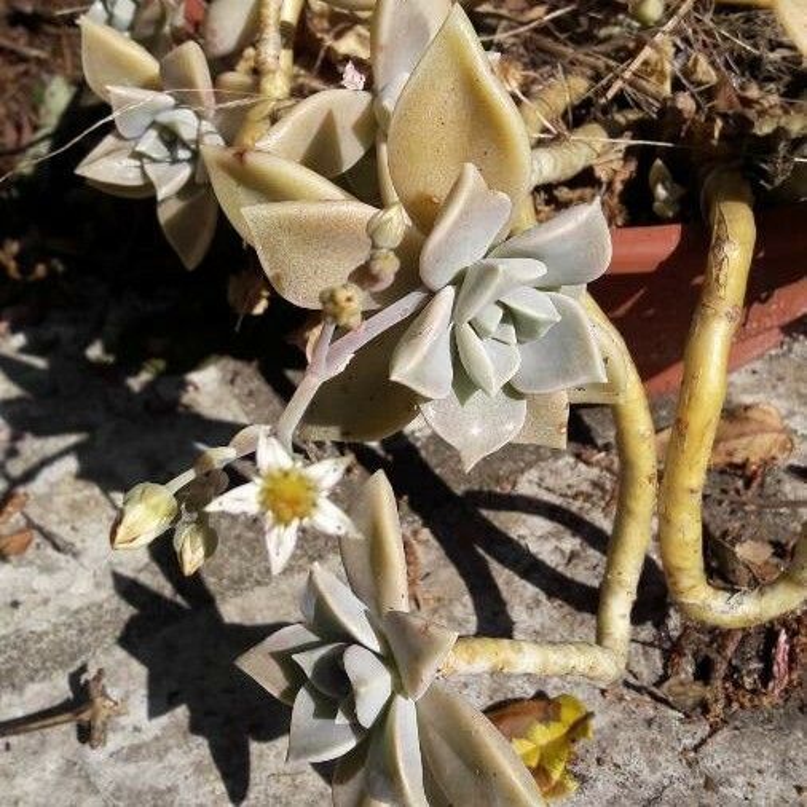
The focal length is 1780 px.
What's the depth to the thick fleshy leaf near 455,125? [mm] -> 287mm.
Give me the depth of the white star-shaped flower near 287,498. [mm] -> 253mm.
camera to the succulent plant near 157,133 distance pls
[mm] -> 337mm.
depth of the dried brown leaf near 747,439
[mm] -> 378mm.
Could you estimate how far point 581,67 is from the camera? [mm] -> 360mm.
what depth is point 136,515 at
[mm] -> 269mm.
Depth estimate for point 50,630, please. [mm] -> 360mm.
